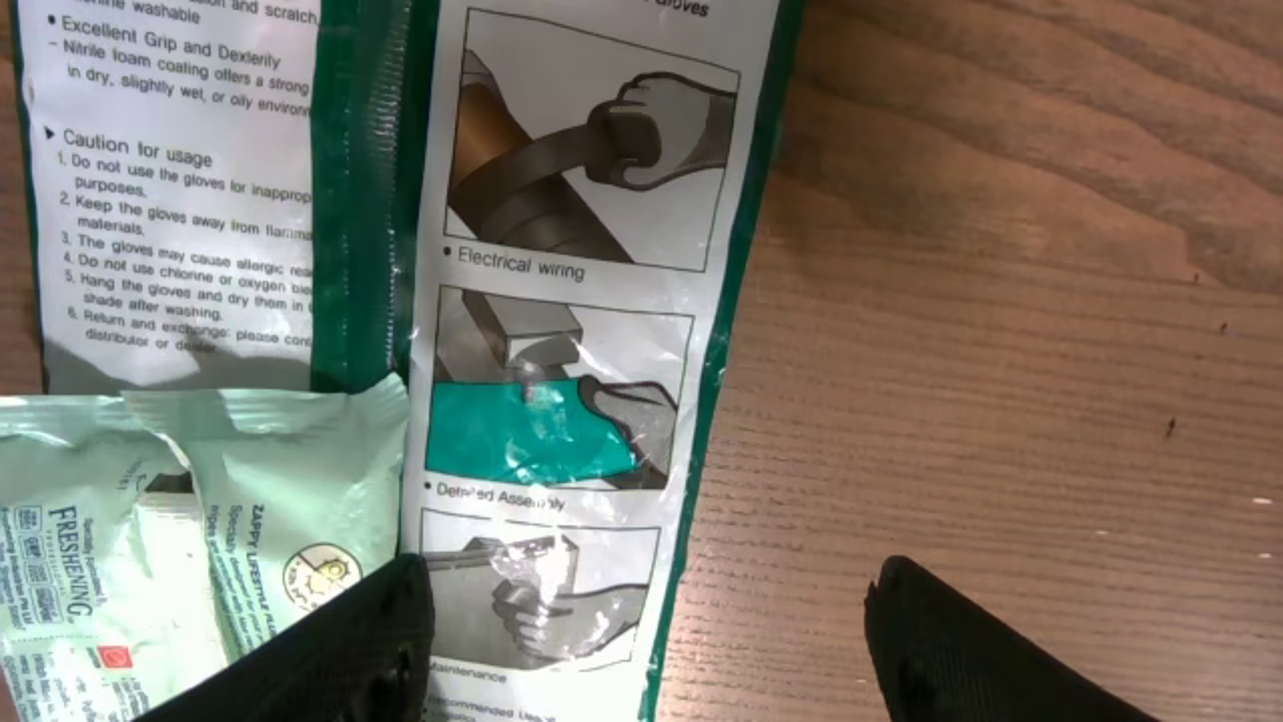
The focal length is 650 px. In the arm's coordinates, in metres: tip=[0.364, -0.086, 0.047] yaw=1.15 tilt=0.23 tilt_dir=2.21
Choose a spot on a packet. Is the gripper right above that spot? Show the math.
Packet: at (604, 103)
Spot straight below the gripper: (619, 470)
Error right in the picture ≈ -0.002 m
Error up in the picture ≈ 0.071 m
Picture right, in the arm's axes = (cos(yaw), sin(yaw)) = (cos(1.15), sin(1.15)) = (0.408, 0.913)
Picture up, in the arm's axes = (-sin(yaw), cos(yaw)) = (-0.913, 0.408)
Move = error right × picture right + error up × picture up = -0.002 × (0.408, 0.913) + 0.071 × (-0.913, 0.408) = (-0.066, 0.027) m
Target = tip + move = (0.364, -0.086) + (-0.066, 0.027) = (0.298, -0.059) m
Distance to move = √((-0.066)² + 0.027²) = 0.071 m
Lined up (within 0.02 m)? 0.071 ≥ 0.02, so no
